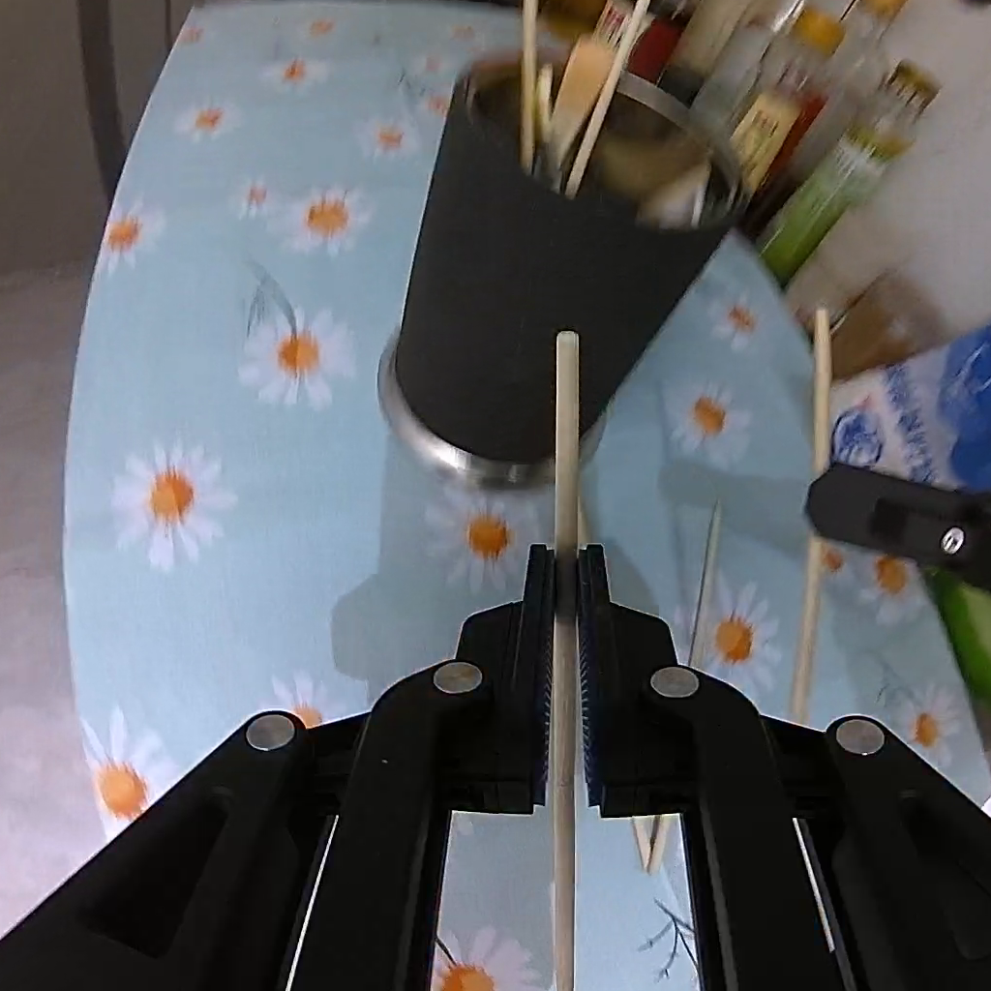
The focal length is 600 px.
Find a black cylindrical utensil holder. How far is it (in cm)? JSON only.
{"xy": [515, 264], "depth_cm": 17.8}
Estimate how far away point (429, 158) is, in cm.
39.7
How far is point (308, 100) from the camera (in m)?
0.397
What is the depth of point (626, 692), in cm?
7.8
